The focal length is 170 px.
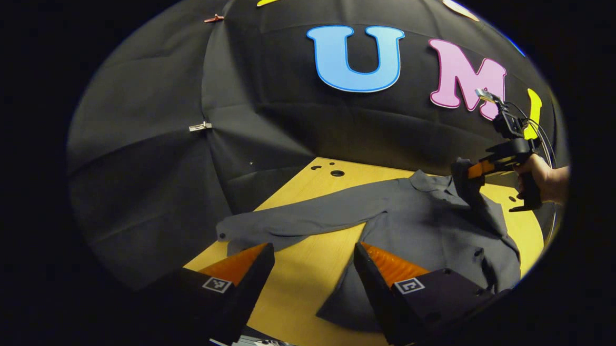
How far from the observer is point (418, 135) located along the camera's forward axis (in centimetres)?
49.2

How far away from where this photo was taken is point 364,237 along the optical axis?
0.32m

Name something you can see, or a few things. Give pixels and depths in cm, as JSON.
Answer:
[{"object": "dark grey long-sleeved shirt", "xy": [426, 225], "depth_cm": 32.1}, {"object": "black cloth wall", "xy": [295, 125], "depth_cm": 67.8}, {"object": "yellow table", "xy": [316, 273], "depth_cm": 24.7}]

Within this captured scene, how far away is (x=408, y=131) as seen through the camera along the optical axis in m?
0.50

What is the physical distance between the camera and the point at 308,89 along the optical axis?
0.55 meters

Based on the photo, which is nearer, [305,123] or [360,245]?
[360,245]

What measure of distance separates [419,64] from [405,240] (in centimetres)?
57.9

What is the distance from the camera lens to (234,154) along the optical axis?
0.68 metres

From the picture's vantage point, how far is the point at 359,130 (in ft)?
1.93

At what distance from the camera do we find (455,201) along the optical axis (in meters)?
0.38

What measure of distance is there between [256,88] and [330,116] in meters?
0.35

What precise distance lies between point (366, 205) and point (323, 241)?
0.17 m

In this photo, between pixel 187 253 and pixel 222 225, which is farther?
pixel 187 253

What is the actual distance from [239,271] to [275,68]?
0.70 metres

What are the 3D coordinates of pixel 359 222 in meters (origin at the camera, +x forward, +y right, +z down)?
(0.366, 0.119, 0.131)

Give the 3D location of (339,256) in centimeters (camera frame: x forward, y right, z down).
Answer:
(27.6, 5.8, 17.8)

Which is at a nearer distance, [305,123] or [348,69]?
[348,69]

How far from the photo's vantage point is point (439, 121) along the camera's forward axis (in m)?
0.42
